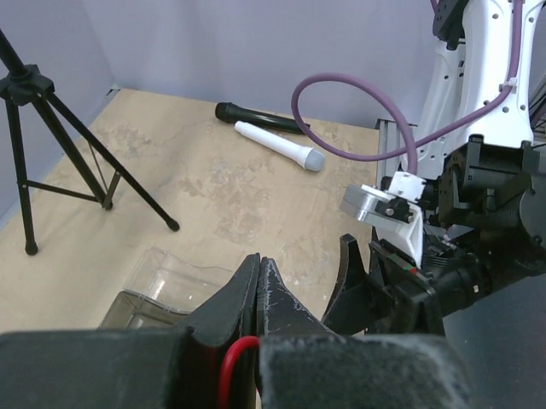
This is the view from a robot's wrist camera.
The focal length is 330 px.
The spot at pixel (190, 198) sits 68.8 centimetres from the camera.
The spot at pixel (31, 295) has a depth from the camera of 56.0 centimetres.
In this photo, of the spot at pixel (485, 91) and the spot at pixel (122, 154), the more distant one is the spot at pixel (122, 154).
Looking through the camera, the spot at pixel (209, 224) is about 65.1 centimetres away.
